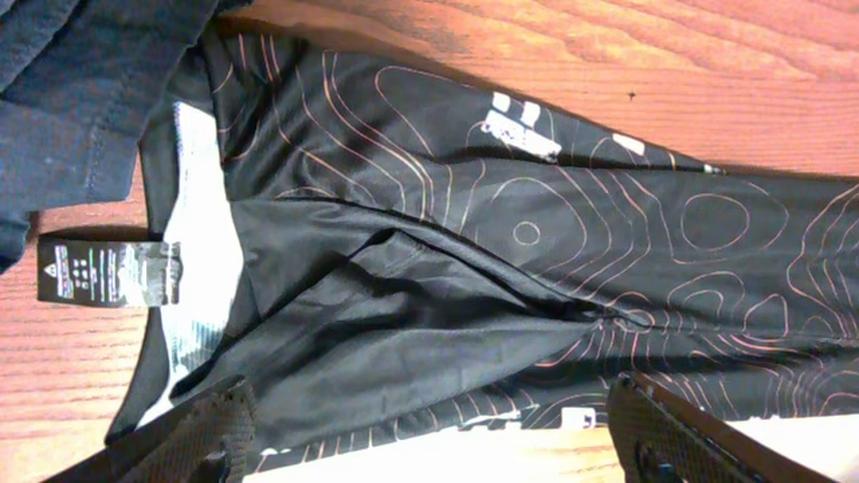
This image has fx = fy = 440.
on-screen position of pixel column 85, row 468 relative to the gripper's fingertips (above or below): below
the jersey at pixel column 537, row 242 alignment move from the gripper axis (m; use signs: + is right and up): (0.061, -0.038)
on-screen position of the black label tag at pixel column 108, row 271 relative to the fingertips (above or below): above
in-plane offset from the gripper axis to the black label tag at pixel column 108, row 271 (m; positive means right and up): (-0.143, -0.024)
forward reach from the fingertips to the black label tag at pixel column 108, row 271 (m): 0.095
